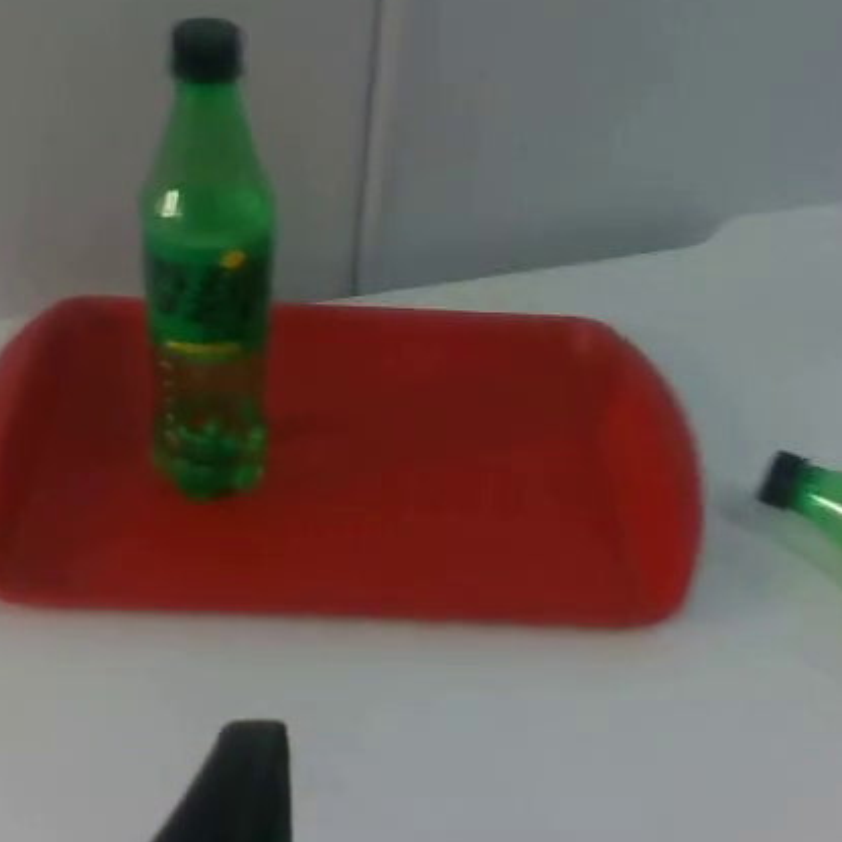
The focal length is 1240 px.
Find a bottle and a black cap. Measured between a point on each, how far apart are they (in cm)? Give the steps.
Bottle: pixel (205, 197), depth: about 54.5 cm
Black cap: pixel (205, 43), depth: about 51.3 cm
Offset across the image: about 5.6 cm
Depth offset = 54.5 - 51.3 = 3.2 cm
Total distance = sqrt(offset across the image^2 + depth offset^2) = sqrt(5.6^2 + 3.2^2) = 6.4 cm
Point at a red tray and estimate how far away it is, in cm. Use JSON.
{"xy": [471, 465], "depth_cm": 68.7}
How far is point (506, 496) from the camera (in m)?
0.670
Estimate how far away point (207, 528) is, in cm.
63.7
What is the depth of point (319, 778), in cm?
53.2
